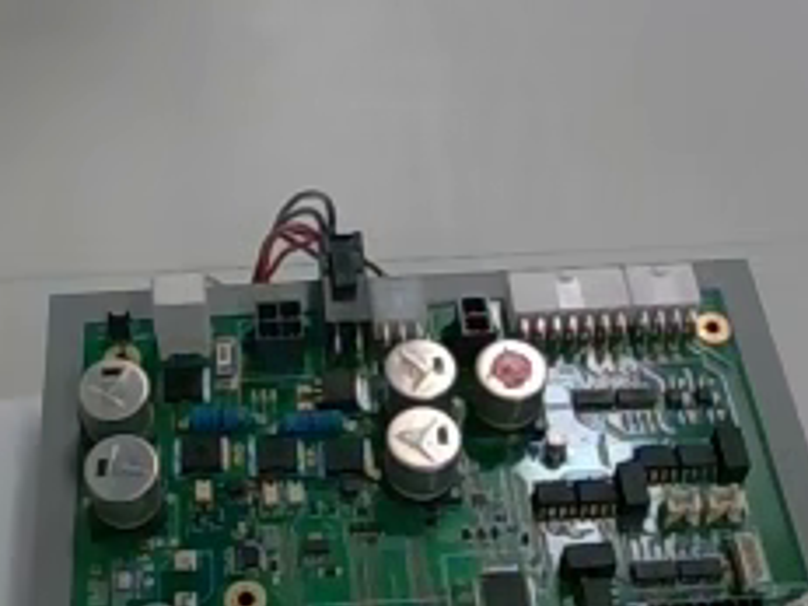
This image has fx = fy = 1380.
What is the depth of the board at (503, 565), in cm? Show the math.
Real size ≈ 17.3 cm
Endpoints: (70, 590), (799, 549)
Size in pixels = √((799 - 70)² + (590 - 549)²) = 730 px
Distance = focal length × real size / size in pixels = 1380 × 17.3 / 730 = 32.7 cm
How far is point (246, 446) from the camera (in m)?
0.347
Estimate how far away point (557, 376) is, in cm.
35.7
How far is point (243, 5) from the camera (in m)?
0.675
